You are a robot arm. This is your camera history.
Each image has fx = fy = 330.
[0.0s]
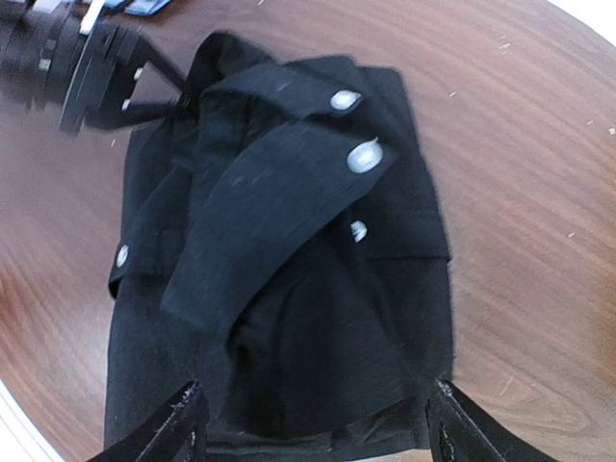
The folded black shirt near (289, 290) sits 2.8 inches from the gripper's fingertips.
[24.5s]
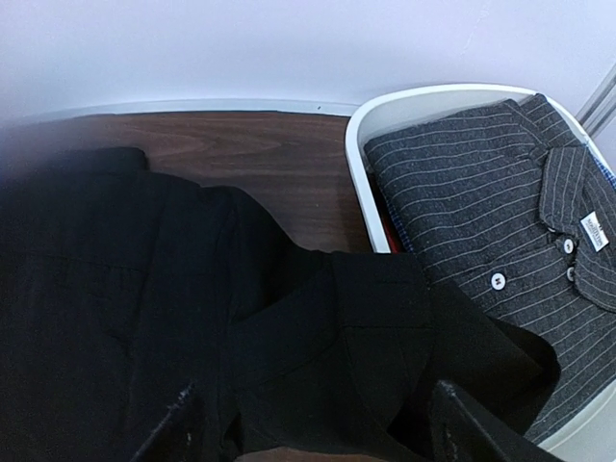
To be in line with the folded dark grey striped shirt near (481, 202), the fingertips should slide 5.0 inches to the right.
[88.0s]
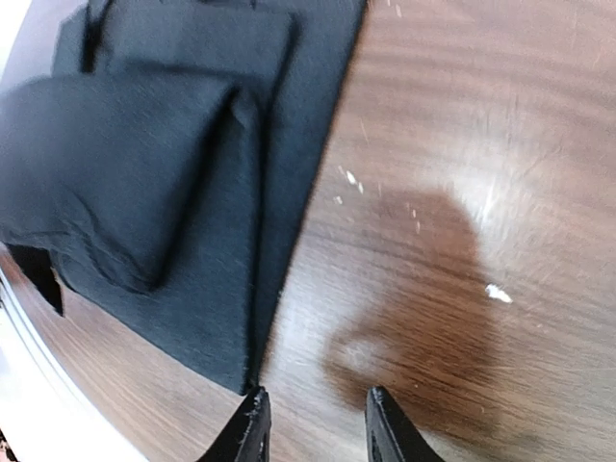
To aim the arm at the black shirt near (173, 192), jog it 2.2 inches to the left and 2.0 inches up.
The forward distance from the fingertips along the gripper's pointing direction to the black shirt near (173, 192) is 2.1 inches.
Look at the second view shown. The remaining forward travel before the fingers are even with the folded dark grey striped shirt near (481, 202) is 6.1 inches.
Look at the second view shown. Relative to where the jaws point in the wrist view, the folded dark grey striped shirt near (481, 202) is 0.6 inches up.
